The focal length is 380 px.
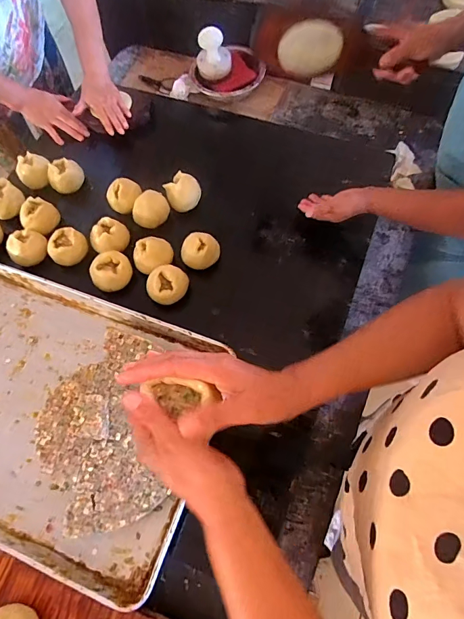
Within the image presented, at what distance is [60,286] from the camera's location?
73.0 centimetres

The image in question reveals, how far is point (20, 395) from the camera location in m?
0.691

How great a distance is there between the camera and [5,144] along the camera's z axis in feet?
3.570

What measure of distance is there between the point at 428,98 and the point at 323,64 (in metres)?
0.486

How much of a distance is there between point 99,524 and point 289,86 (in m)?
1.060

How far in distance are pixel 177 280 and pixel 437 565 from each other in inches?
22.54

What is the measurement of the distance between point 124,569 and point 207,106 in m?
1.003

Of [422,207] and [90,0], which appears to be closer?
[422,207]

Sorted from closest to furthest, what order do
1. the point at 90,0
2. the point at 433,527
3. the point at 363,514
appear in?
the point at 433,527
the point at 363,514
the point at 90,0

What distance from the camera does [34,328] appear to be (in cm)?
74.2

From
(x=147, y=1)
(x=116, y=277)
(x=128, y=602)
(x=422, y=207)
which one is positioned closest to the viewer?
(x=128, y=602)

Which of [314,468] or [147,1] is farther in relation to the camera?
[147,1]

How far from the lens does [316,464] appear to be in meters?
0.633

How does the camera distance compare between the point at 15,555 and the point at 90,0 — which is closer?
the point at 15,555

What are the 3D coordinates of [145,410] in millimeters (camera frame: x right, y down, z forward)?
(-76, 89, 334)

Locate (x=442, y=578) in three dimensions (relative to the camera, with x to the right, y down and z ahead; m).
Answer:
(0.134, 0.172, 0.242)

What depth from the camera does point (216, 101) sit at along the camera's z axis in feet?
3.137

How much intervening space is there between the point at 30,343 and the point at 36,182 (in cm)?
38.0

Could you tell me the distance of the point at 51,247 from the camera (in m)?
0.759

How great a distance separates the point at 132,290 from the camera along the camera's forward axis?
777 millimetres

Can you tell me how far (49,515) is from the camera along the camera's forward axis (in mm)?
603

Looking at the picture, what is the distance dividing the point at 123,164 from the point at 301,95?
0.507m

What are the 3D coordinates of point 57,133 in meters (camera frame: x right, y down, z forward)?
(-0.430, -0.432, 0.932)
